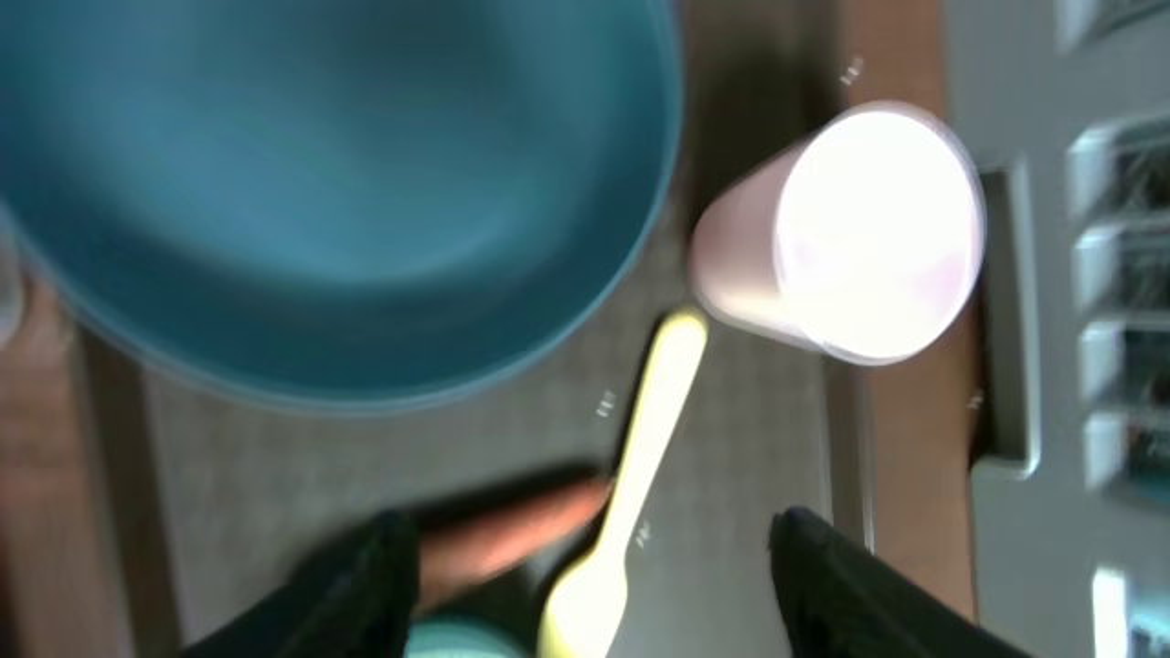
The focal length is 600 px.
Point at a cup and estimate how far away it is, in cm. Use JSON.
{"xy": [838, 244], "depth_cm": 18.9}
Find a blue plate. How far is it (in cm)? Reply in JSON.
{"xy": [335, 185], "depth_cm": 21.9}
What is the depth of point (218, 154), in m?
0.208
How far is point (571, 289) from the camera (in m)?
0.208
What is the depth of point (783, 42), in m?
0.269
